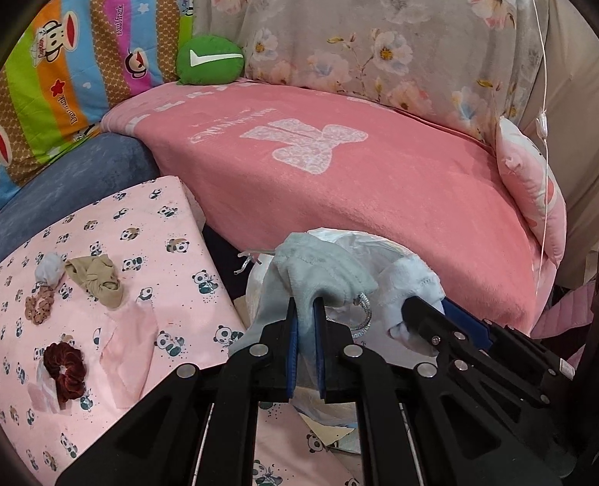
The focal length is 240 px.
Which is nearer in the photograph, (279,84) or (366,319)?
(366,319)

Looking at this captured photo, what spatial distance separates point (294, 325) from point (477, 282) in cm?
32.5

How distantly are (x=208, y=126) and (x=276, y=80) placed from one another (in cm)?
66.6

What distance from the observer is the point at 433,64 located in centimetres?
54.0

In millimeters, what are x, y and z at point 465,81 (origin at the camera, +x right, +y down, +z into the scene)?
(562, -557, 521)

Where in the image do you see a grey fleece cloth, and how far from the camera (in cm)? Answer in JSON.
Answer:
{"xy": [321, 269], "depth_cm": 12.0}

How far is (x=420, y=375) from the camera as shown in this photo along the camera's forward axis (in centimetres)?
6.0

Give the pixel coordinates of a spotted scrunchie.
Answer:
[39,306]

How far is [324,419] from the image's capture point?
0.179 m

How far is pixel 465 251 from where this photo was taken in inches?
11.78

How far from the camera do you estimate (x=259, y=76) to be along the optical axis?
0.940 metres

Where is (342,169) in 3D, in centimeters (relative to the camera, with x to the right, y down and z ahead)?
(7.5, -13.0, 40.0)

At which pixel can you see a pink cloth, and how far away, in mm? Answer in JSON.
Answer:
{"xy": [132, 339], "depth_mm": 204}

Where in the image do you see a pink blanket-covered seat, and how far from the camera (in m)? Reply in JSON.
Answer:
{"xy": [379, 192], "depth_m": 0.365}

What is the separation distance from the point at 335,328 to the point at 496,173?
2.450 ft

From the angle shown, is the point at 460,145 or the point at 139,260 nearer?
the point at 139,260

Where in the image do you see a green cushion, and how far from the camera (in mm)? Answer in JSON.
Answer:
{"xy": [209, 61], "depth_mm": 821}

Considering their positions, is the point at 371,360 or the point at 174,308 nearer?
the point at 371,360

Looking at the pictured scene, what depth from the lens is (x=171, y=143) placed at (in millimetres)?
479

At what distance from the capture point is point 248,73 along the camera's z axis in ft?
3.106

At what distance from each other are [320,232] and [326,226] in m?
0.060

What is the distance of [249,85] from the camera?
2.935 feet

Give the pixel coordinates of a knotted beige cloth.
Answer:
(97, 279)
